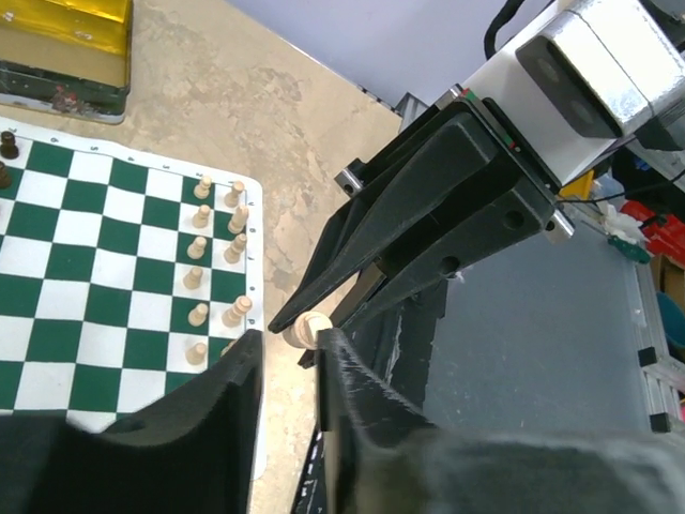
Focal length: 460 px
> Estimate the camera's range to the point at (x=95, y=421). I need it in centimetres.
35.4 centimetres
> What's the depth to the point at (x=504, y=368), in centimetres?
60.6 centimetres
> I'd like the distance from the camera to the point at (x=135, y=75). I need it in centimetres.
54.4 centimetres
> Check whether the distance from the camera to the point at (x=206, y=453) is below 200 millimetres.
yes
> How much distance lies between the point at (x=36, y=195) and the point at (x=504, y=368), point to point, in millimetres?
570 millimetres
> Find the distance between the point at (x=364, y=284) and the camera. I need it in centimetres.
21.8 centimetres
